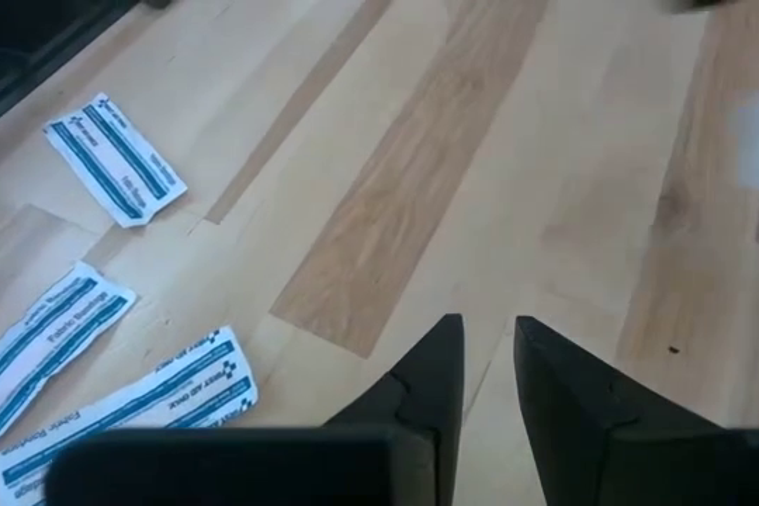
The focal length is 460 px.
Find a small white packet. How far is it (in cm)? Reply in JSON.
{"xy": [118, 166], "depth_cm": 21.7}
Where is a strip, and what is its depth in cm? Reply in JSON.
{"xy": [197, 391], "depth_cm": 16.7}
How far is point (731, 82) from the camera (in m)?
0.243
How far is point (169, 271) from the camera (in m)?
0.192
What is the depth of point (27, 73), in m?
0.248
